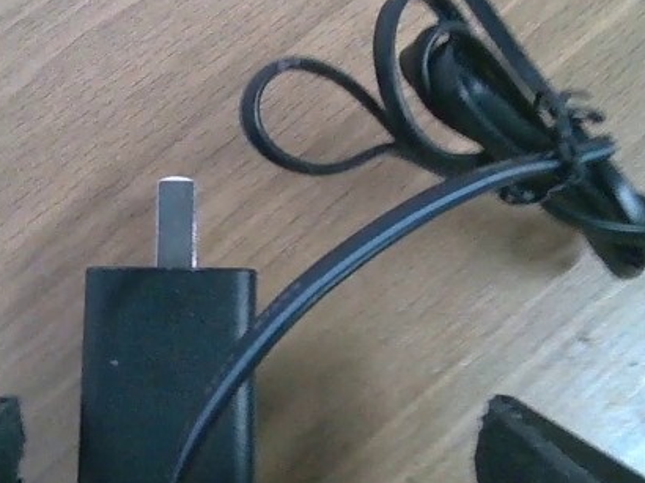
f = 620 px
**Question:** How far would the fingers have to move in a straight line to touch the black plug at pixel (164, 439)?
**Answer:** around 17 millimeters

